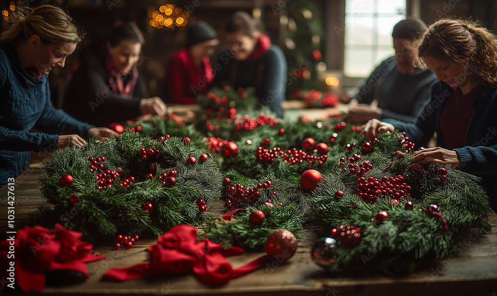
Give me the depth of the red ornament ball @ (281, 245). I need it in meters. Reply in plain English.
Answer: 1.140 m or so.
Which object, the person in red jacket @ (192, 65) or the red ribbon @ (188, 259), has more distance to the camera? Reply in plain English.
Answer: The person in red jacket is farther.
Check if the woman in dark jacket @ (253, 62) is closer to camera than the blurred background figure @ (396, 80).
Answer: no
At what distance from the camera does point (385, 220) appear? I need it in meters. Reply in plain English.
Answer: 1.153 m or so.
How distant is the person in red jacket @ (192, 65) from the red ribbon @ (188, 259)? I need it in meters. Reply in plain English.
Answer: Best guess: 1.973 m.
